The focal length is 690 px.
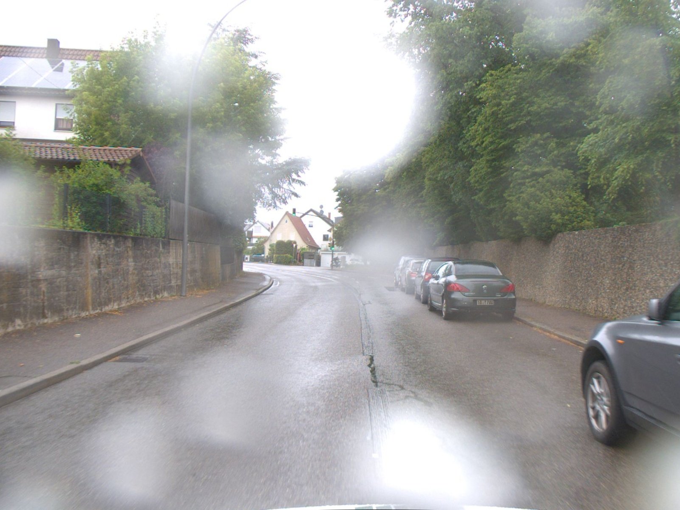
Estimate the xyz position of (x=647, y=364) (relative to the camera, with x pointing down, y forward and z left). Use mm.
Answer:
(762, 4906, -2240)

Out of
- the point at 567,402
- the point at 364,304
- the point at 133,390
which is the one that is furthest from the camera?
the point at 364,304

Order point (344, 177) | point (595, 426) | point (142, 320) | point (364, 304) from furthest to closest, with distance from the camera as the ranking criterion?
point (344, 177), point (364, 304), point (142, 320), point (595, 426)

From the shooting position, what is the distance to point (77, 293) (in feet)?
46.8

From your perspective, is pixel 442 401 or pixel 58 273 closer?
pixel 442 401

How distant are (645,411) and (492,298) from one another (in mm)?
11097

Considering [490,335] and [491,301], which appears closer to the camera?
[490,335]

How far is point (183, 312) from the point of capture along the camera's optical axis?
56.6ft

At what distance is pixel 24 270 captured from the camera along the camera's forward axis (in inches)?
477

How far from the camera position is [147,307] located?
1761 centimetres

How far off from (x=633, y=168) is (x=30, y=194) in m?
12.0

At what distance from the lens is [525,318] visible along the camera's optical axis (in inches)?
631

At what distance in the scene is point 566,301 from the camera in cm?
1992

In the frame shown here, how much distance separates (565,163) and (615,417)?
59.4ft

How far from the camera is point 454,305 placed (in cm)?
1623

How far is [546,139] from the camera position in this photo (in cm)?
2289

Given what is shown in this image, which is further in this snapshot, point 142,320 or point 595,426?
point 142,320

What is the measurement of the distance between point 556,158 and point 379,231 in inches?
1976

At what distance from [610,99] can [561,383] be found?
9004mm

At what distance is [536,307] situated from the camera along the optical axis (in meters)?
19.7

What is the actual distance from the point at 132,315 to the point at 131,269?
7.34 feet

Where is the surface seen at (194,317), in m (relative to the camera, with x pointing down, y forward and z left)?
(1.40, 16.32, 3.42)

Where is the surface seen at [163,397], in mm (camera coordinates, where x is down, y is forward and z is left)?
(1488, 7644, 1936)
